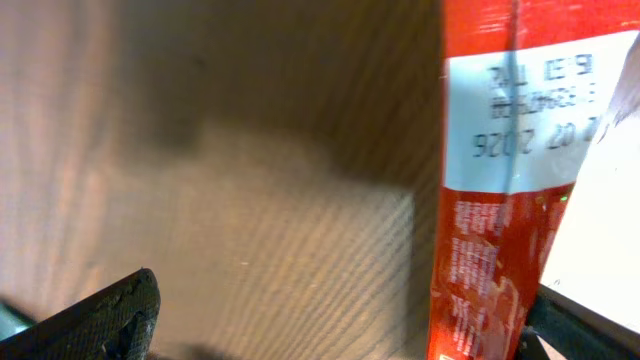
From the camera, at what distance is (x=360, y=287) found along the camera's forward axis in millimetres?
139

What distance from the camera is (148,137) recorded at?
0.140 meters

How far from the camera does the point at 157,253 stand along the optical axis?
0.170 m

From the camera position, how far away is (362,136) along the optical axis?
11.2cm

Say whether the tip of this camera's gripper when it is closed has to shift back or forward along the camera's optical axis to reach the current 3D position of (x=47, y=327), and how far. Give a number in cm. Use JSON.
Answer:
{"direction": "back", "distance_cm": 3.1}

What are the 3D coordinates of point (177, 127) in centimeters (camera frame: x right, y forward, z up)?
(-5.8, 13.4, 2.1)

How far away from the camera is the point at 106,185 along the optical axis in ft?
0.528

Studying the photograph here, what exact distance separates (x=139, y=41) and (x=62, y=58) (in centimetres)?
4.3

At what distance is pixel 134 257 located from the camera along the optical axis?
0.581 ft

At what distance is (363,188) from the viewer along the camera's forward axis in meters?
0.120

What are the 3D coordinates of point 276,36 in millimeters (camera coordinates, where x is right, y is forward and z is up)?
(-13, 107, 47)

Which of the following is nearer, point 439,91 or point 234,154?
point 439,91

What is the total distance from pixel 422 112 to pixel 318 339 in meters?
0.119

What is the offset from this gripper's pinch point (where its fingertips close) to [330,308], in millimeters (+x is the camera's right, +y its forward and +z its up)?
(6, 54, -25)

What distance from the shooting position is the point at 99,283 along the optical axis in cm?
19.8

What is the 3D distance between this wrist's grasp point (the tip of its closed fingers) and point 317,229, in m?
0.041

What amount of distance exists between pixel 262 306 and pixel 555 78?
0.489 ft

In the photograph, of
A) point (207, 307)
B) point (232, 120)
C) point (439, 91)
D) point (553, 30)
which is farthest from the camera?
point (207, 307)

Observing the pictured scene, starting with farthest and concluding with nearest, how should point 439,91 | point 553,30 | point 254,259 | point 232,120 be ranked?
point 254,259, point 232,120, point 439,91, point 553,30

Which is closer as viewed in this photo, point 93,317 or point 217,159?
point 93,317

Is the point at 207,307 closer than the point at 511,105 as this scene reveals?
No

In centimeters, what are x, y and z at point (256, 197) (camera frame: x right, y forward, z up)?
(-2.5, 13.6, -0.8)

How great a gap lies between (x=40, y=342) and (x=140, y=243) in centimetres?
11.9

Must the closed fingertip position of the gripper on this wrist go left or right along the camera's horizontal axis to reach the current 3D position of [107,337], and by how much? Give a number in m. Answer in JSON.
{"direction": "left", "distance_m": 0.048}

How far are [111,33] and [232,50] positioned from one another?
0.053 metres

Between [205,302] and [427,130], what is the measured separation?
14.4 centimetres

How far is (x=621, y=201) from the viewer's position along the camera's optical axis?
0.317 ft
